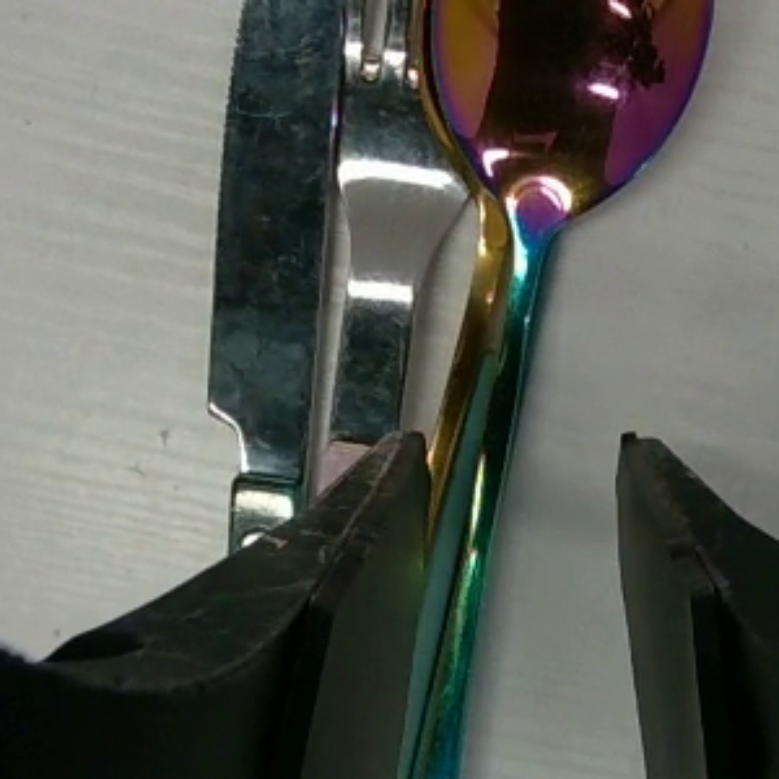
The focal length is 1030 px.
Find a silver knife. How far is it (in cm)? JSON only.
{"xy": [281, 138], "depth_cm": 16.3}
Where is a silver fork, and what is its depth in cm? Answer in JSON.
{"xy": [395, 86], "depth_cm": 16.2}
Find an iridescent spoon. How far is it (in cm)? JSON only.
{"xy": [569, 9], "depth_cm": 14.5}
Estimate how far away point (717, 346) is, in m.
0.168
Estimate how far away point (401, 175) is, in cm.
16.5
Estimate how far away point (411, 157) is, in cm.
16.4
